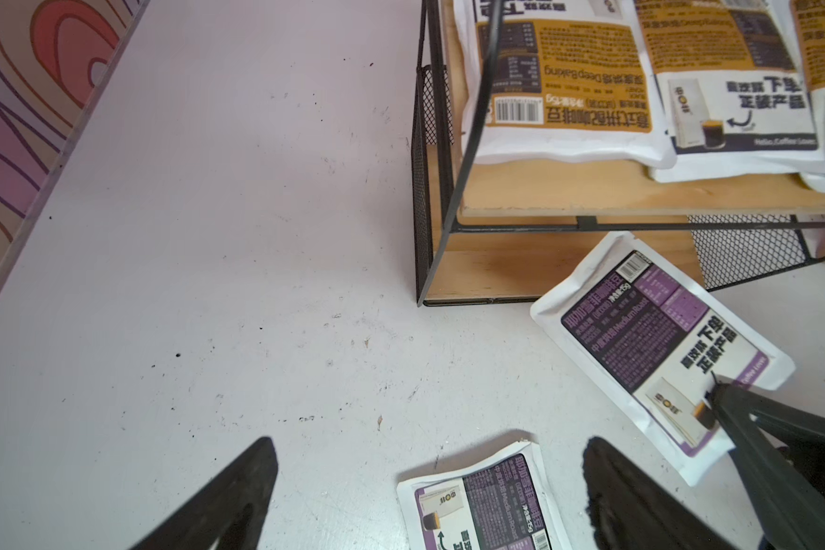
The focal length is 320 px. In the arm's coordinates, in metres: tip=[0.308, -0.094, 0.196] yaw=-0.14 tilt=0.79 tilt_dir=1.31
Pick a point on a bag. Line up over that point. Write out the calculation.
Bag: pixel (653, 339)
Where the gripper would land: (400, 410)
Offset right in the picture ~ 0.155 m
Offset up in the picture ~ 0.045 m
Picture right, in the arm's axes = (cos(yaw), sin(yaw)) = (cos(-0.14), sin(-0.14)) = (0.990, -0.140)
Picture up, in the arm's axes = (-sin(yaw), cos(yaw)) = (0.140, 0.990)
Move = offset right * picture right + offset up * picture up = 0.155 * (0.990, -0.140) + 0.045 * (0.140, 0.990) = (0.160, 0.023) m
Target = tip + move = (0.308, -0.094) + (0.160, 0.023) = (0.468, -0.071) m
Length of the move = sqrt(0.160**2 + 0.023**2) = 0.162 m
Lined up to begin with (within 0.02 m)? 0.162 >= 0.02, so no
